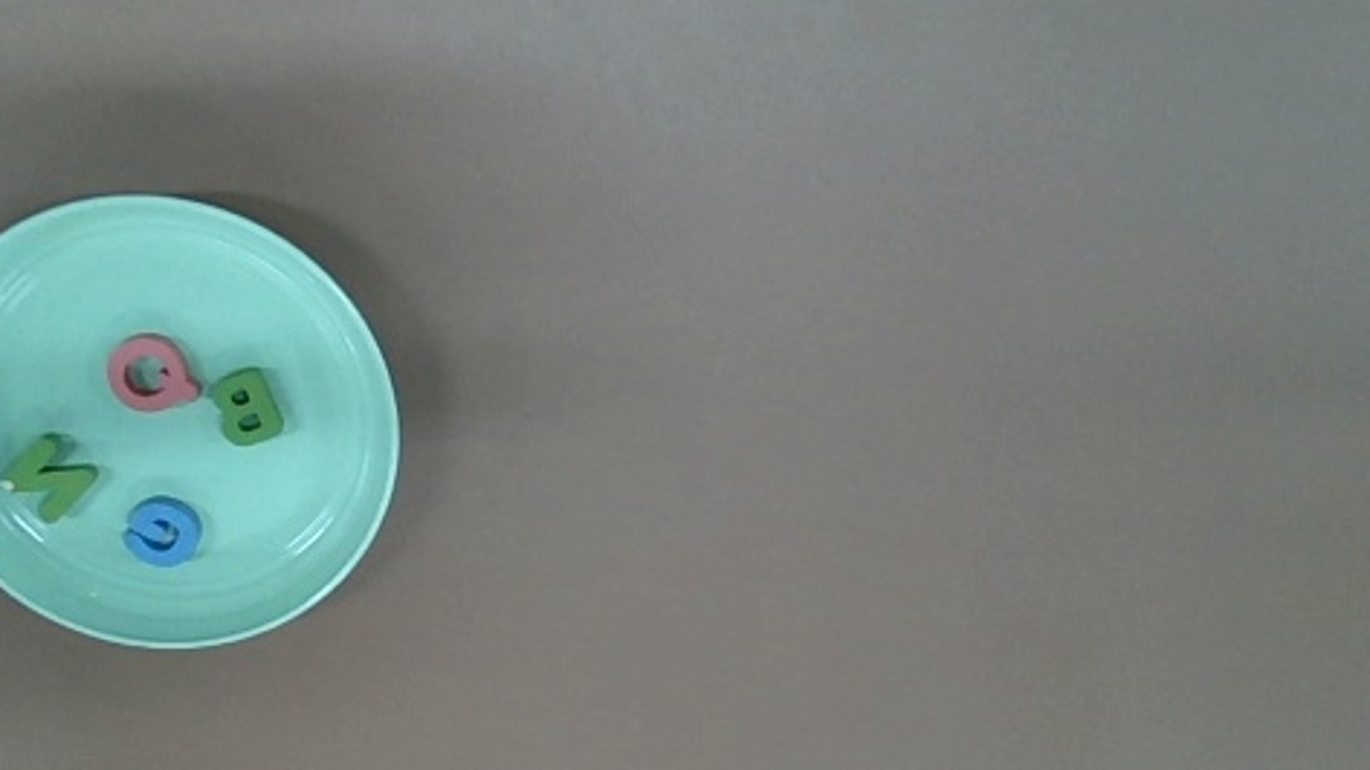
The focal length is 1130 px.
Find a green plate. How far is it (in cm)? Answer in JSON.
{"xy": [18, 337], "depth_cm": 46.5}
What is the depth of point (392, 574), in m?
0.520
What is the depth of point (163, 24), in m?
0.433
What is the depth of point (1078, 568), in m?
0.543
